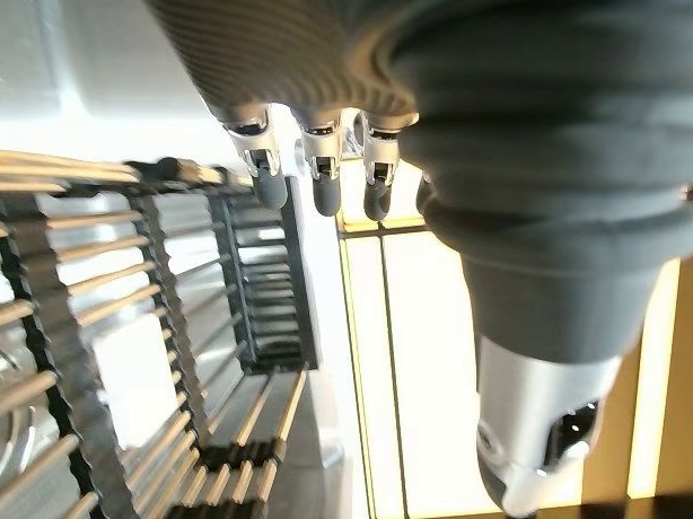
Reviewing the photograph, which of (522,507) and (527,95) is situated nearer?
(527,95)

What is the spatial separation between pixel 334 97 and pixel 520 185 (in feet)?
0.18

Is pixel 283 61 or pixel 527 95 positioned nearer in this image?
pixel 527 95

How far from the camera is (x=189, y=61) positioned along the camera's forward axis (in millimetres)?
85

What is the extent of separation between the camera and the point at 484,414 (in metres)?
0.07

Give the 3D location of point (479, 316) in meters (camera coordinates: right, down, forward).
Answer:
(0.026, 0.011, 0.068)

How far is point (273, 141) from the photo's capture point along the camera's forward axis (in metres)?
0.15

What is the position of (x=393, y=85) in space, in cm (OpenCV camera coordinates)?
(0.9, -3.2, 6.7)

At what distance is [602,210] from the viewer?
5.0 cm

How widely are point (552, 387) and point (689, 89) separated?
0.158 feet

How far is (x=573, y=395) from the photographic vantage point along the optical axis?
0.203 ft

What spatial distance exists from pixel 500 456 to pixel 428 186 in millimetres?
60

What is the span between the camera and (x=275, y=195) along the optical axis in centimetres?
18.1

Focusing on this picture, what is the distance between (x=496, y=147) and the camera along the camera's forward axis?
0.170 ft

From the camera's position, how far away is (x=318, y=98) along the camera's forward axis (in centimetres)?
9.1

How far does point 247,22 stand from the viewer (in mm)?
69

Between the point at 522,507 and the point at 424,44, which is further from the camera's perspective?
the point at 522,507

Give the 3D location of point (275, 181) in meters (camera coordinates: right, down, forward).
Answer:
(-0.034, -0.038, 0.175)

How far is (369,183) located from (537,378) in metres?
0.13
